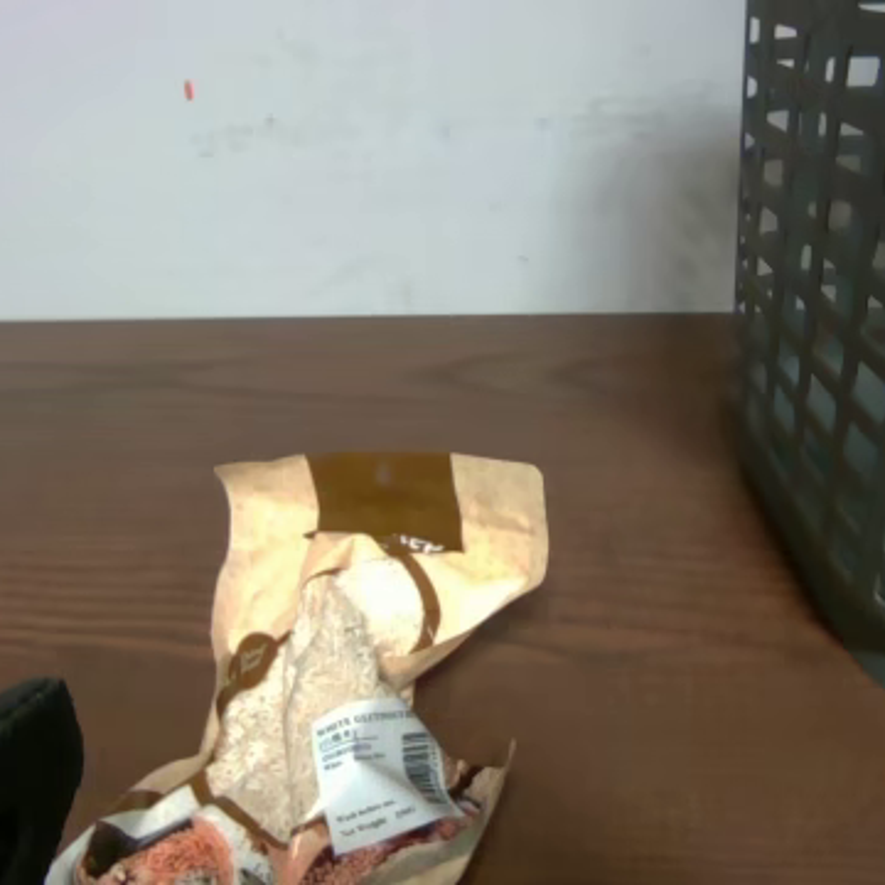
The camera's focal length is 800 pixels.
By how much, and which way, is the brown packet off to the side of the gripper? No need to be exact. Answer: left by 3 centimeters
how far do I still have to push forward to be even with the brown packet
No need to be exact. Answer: 21 centimeters
